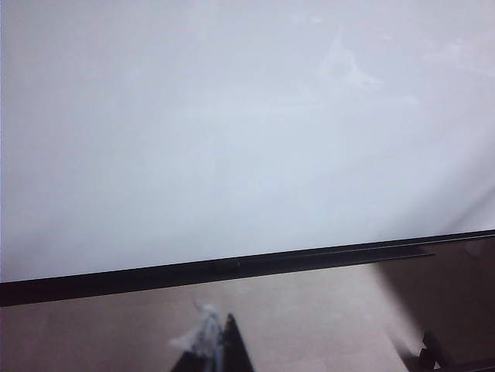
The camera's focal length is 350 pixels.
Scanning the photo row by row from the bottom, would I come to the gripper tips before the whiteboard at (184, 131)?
Yes.

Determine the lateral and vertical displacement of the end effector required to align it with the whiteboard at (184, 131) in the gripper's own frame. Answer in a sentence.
The gripper should go 0.069 metres left and 0.052 metres down.

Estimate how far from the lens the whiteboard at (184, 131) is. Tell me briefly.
Close to 0.380 metres.

